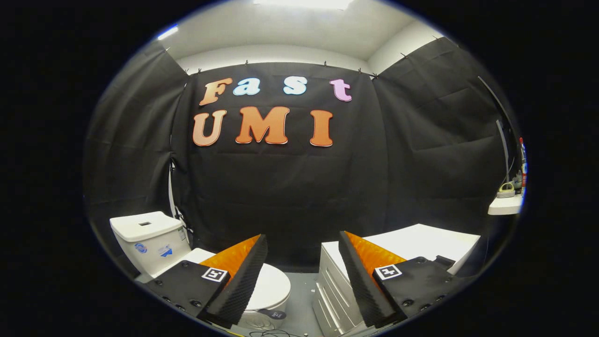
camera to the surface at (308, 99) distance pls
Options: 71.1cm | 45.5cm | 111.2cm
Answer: 111.2cm
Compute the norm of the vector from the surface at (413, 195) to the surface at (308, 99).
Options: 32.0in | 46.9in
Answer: 46.9in
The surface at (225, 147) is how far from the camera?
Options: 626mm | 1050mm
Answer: 1050mm
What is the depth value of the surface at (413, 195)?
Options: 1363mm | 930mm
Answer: 930mm
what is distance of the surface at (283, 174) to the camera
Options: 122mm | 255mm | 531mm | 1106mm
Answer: 1106mm
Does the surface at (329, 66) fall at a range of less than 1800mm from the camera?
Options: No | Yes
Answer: Yes
